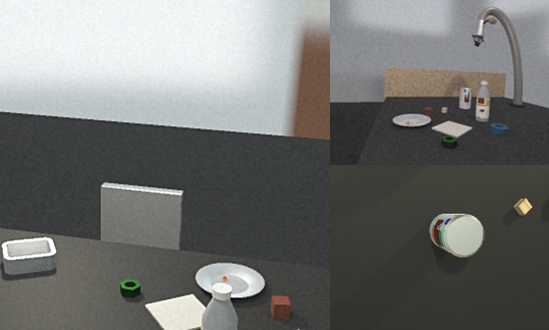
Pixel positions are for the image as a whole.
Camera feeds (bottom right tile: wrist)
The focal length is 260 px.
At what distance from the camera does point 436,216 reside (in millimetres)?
516

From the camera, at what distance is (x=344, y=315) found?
1.639 ft

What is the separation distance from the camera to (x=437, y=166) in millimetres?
506

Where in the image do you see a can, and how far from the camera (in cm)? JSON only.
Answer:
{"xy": [457, 233], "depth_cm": 40.2}

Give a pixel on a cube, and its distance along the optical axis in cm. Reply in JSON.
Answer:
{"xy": [522, 207], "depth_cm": 52.9}

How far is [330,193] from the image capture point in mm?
472

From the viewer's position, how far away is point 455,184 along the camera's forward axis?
51.7 centimetres

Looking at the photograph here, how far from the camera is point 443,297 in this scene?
540 millimetres
